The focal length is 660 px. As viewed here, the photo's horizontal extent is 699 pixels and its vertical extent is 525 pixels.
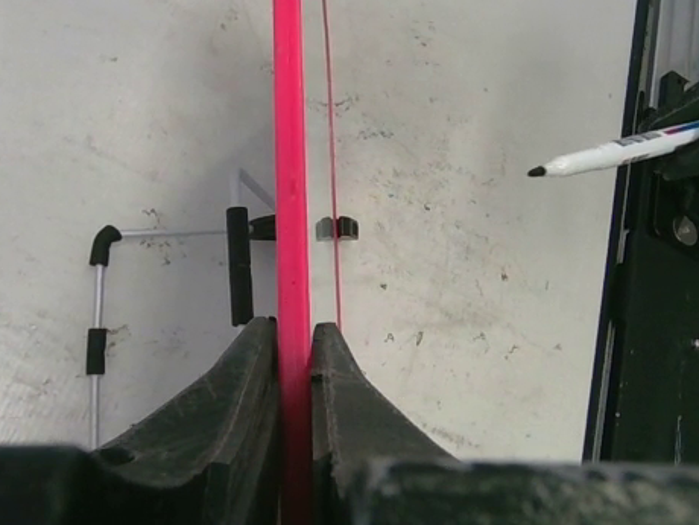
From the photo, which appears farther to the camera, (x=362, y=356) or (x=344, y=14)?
(x=344, y=14)

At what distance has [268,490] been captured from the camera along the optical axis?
8.9 cm

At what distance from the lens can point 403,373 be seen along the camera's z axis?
457 millimetres

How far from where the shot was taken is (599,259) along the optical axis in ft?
1.872

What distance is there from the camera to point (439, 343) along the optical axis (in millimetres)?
477

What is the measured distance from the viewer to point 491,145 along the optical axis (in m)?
0.554

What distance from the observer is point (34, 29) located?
1.348 ft

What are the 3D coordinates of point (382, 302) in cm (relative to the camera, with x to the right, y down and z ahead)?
(2.3, 2.8, 46.6)

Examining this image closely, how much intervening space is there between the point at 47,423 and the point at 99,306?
0.071 metres

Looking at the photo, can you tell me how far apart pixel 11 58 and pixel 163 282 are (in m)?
0.170

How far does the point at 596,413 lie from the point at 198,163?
35.9 cm

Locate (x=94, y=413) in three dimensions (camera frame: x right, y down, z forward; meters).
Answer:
(-0.143, 0.085, 0.363)

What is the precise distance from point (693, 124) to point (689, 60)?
20.20 inches

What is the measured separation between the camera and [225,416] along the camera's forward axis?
0.290ft

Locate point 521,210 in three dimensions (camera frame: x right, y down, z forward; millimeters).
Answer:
(142, -42, 548)

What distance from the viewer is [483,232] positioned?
1.720 feet

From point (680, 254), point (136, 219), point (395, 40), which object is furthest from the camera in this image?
point (680, 254)

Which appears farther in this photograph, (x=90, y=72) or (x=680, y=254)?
(x=680, y=254)

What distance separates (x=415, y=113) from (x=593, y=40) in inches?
9.70

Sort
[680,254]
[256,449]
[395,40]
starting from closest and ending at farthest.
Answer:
[256,449] < [395,40] < [680,254]

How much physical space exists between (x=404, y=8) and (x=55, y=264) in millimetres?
356

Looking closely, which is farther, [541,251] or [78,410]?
[541,251]

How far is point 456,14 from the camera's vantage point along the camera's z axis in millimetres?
582
